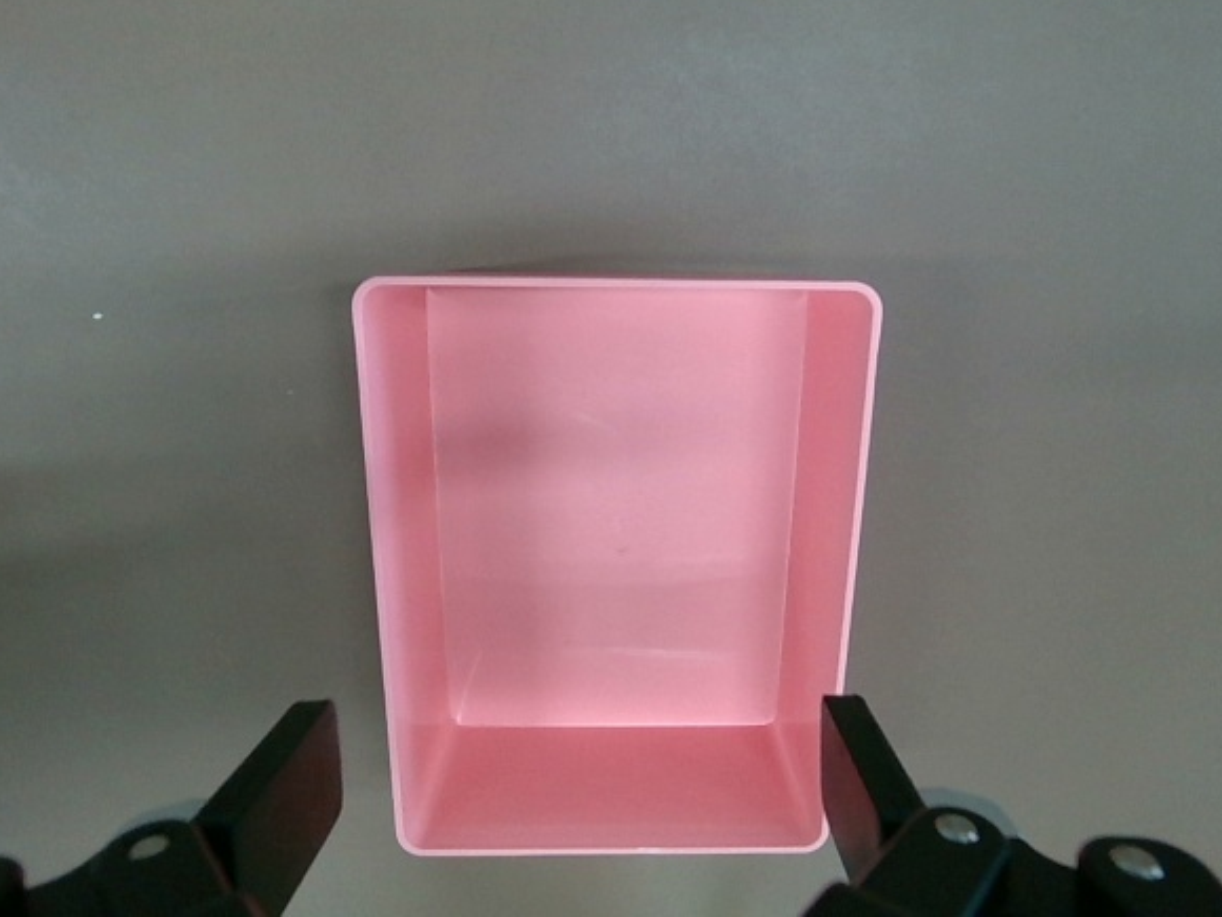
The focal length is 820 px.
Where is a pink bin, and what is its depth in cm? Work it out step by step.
Location: (614, 559)
Edge pixels: (616, 281), (616, 852)
Apparent size = 852 - 281 = 571 px
True size: about 32.3 cm
Depth = focal length * true size / apparent size = 820 * 32.3 / 571 = 46.4 cm
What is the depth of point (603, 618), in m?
0.523
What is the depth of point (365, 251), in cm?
45.4
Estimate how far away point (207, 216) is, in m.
0.446
